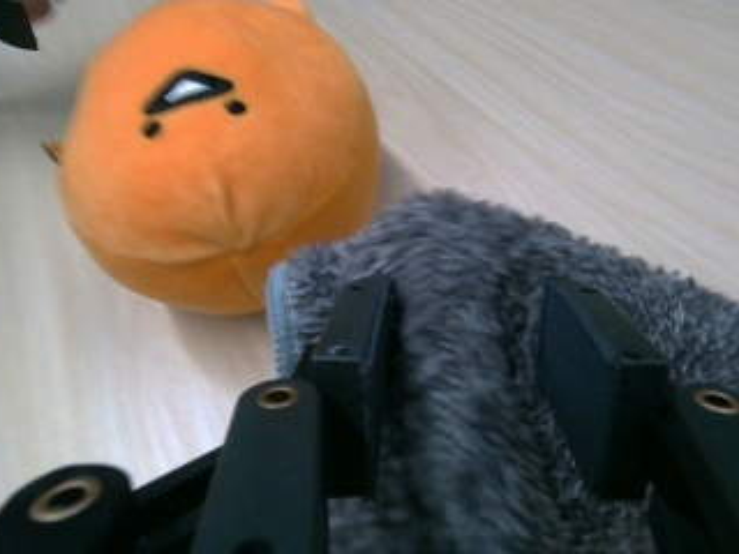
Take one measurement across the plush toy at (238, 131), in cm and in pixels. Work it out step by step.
Actual span ~ 12.1 cm
Edge pixels: (91, 253), (341, 48)
Span in the image = sqrt((341 - 91)**2 + (253 - 48)**2) = 323 px
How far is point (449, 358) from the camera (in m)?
0.097
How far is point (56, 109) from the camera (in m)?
0.347
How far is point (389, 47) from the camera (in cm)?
37.4
